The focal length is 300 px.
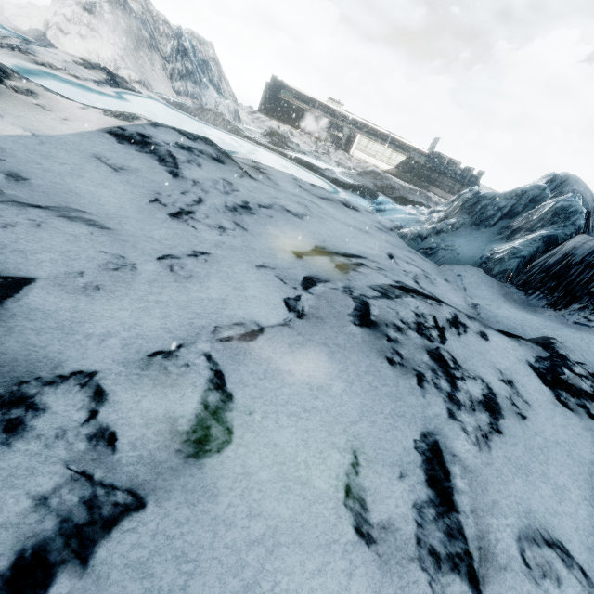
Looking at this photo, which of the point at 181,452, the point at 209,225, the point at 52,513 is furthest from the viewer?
the point at 209,225

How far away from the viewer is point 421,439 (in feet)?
11.4

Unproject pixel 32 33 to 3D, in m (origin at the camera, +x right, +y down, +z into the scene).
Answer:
(-18.82, -18.69, 21.09)

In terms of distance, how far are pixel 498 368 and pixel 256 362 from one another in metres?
4.67

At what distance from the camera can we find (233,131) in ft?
70.0

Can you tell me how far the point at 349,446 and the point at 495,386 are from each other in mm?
3227

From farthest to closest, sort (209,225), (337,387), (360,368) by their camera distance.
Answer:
(209,225) → (360,368) → (337,387)

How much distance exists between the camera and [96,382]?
2500mm

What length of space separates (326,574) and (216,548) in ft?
2.74

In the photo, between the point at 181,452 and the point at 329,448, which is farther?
the point at 329,448

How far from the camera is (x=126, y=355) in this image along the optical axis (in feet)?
9.46

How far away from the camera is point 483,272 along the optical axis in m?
10.9

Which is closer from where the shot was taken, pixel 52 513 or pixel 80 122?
pixel 52 513

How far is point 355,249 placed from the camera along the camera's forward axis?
29.9ft

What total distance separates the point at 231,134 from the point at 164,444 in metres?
22.9

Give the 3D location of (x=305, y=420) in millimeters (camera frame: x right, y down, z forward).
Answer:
(94, 1325, 3176)

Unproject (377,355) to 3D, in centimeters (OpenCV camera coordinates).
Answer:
(121, 89, 449)

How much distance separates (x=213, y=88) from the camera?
3072cm

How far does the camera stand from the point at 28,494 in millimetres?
1741

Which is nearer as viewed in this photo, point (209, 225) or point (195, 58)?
point (209, 225)

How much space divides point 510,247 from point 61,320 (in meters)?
12.8

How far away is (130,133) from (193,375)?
9023mm

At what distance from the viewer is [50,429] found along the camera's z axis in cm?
206
